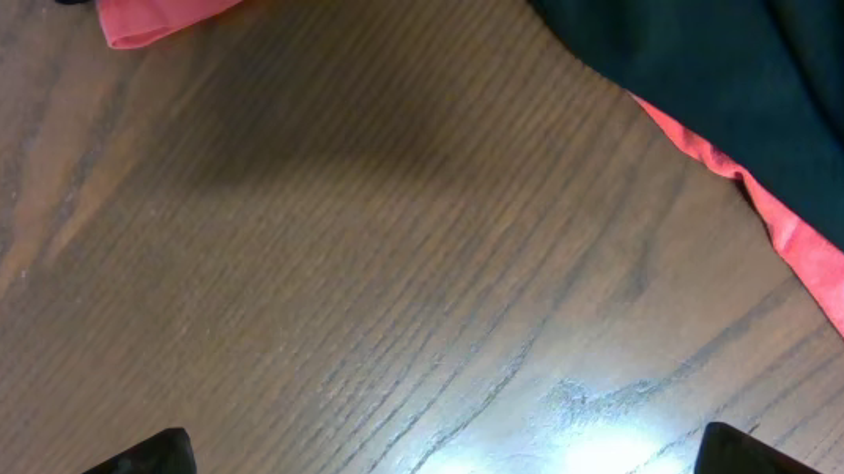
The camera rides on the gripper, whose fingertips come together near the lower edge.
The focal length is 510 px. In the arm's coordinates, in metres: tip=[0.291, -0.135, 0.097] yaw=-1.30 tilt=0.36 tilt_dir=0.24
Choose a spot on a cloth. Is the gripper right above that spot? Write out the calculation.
Cloth: pixel (803, 81)
Where the gripper would land: (438, 350)
Error right in the picture ≈ 0.130 m
Error up in the picture ≈ 0.101 m
Picture right, in the arm's axes = (cos(yaw), sin(yaw)) = (cos(-1.30), sin(-1.30)) = (0.267, -0.964)
Picture up, in the arm's axes = (-sin(yaw), cos(yaw)) = (0.964, 0.267)
Move = error right × picture right + error up × picture up = 0.130 × (0.267, -0.964) + 0.101 × (0.964, 0.267) = (0.132, -0.098) m
Target = tip + move = (0.291, -0.135) + (0.132, -0.098) = (0.423, -0.233) m
Length of the move = √(0.132² + (-0.098)²) = 0.164 m
Lined up (within 0.02 m)? 0.164 ≥ 0.02, so no
